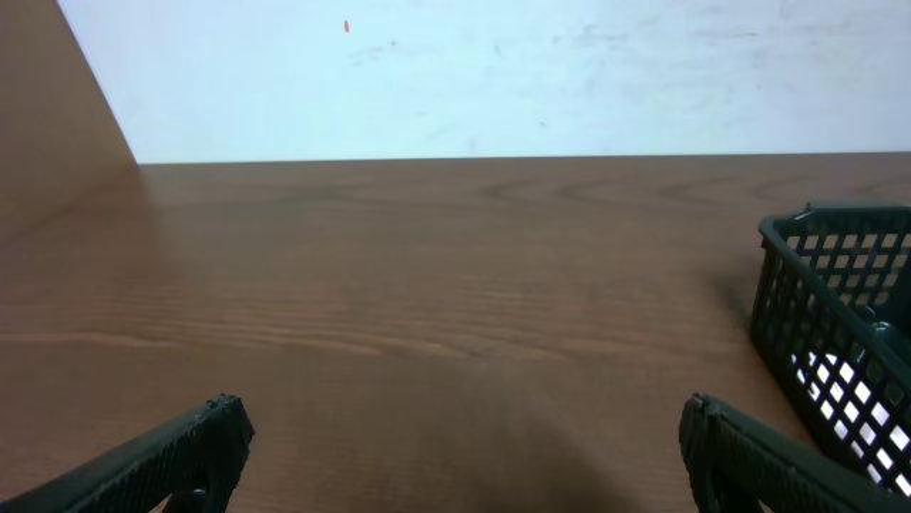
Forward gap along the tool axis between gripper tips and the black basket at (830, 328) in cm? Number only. 12.8
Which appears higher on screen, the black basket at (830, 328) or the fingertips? the black basket at (830, 328)
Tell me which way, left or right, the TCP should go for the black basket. right
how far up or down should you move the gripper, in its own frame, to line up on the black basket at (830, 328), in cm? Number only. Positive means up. -6.6
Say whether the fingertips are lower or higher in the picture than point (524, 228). lower
